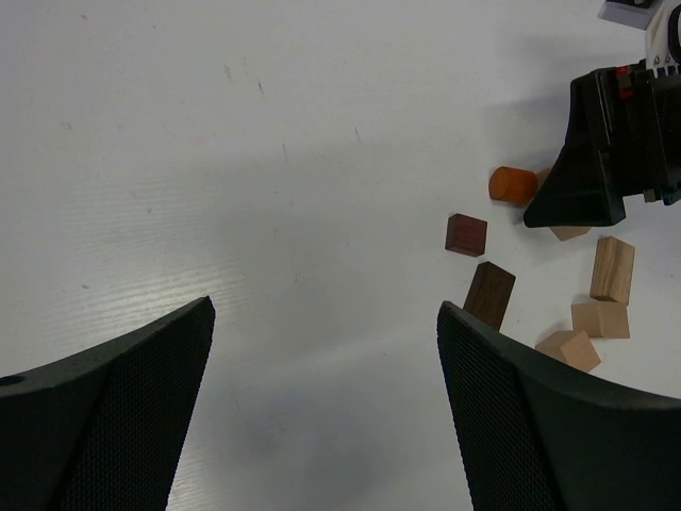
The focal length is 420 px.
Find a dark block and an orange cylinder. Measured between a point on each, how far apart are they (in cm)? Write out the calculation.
Dark block: at (466, 231), depth ≈ 34.0 cm
Orange cylinder: at (512, 185), depth ≈ 35.1 cm
Difference in the image plane ≈ 5.8 cm
Depth difference = 35.1 − 34.0 = 1.1 cm
Distance = √(difference in the image plane² + depth difference²) = √(5.8² + 1.1²) = 5.9 cm
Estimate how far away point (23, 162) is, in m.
0.277
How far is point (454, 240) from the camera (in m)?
0.337
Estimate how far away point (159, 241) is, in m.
0.289
